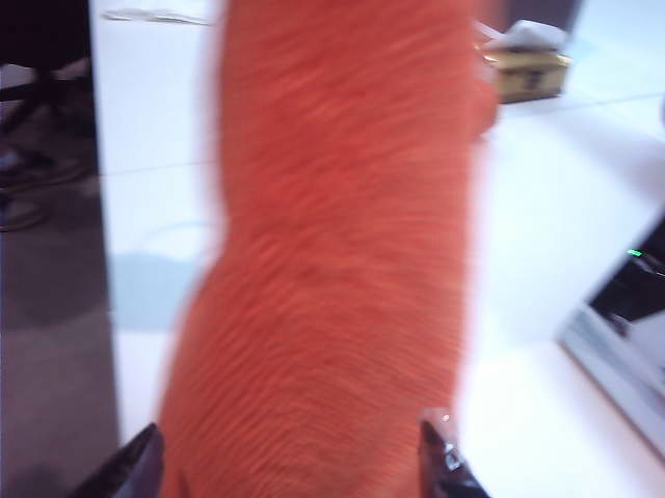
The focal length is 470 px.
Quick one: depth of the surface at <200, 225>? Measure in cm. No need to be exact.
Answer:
About 46 cm from the camera.
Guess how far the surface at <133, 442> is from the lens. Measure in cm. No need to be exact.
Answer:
Depth: 9 cm.
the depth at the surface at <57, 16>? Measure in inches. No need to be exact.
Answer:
Roughly 57 in from the viewpoint.
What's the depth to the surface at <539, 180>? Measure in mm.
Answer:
About 555 mm from the camera.
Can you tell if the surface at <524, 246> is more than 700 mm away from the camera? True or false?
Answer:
False
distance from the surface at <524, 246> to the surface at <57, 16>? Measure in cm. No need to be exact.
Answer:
That's roughly 160 cm.
